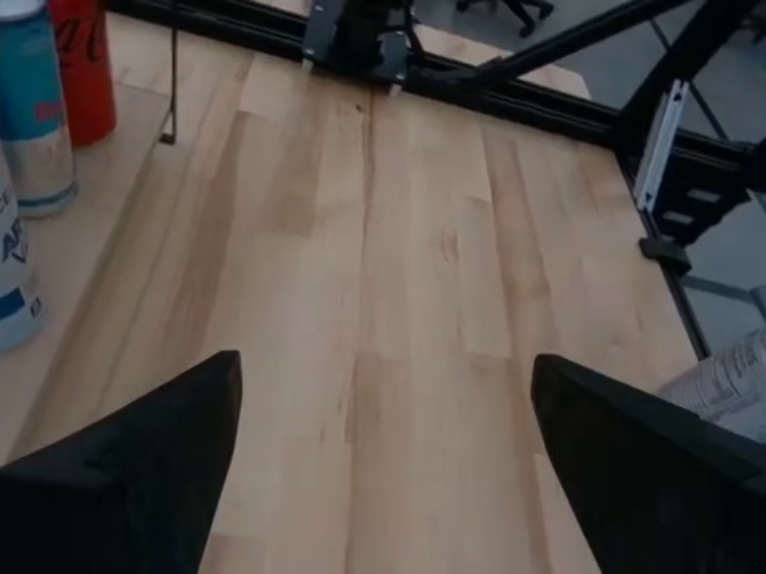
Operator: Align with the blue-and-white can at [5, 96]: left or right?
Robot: Going by the photo, left.
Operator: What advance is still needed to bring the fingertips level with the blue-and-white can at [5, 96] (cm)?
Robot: Looks like 17.6 cm.
